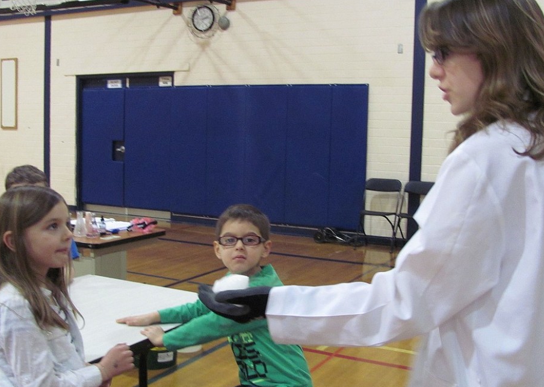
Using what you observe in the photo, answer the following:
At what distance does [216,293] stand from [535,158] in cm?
68

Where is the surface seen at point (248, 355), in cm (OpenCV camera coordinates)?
(-7, 50, 179)

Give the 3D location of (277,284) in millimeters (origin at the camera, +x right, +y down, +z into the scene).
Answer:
(17, 305, 1929)

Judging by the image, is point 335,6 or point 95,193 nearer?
point 335,6

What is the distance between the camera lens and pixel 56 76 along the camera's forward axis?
34.6ft

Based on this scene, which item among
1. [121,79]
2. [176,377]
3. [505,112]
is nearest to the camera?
[505,112]

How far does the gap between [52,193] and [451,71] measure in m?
1.16

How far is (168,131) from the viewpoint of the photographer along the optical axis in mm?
9325

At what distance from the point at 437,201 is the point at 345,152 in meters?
7.08

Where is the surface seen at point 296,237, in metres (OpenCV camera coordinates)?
(0.36, 0.64, 8.35)

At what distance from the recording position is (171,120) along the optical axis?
9.28m

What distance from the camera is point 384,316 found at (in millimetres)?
1023

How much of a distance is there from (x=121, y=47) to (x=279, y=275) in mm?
5786

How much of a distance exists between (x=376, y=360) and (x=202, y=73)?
20.8 feet

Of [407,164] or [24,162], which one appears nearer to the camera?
[407,164]

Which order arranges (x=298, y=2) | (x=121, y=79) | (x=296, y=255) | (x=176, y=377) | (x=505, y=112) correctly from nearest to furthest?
(x=505, y=112) → (x=176, y=377) → (x=296, y=255) → (x=298, y=2) → (x=121, y=79)

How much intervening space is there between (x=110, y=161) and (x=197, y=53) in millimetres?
2491

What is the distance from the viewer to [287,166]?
841 centimetres

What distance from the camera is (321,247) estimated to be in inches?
298

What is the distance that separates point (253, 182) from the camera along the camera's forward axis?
869 cm

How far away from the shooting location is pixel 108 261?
3838 millimetres

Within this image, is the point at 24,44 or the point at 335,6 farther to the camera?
the point at 24,44

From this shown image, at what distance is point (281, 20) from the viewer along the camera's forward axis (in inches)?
328
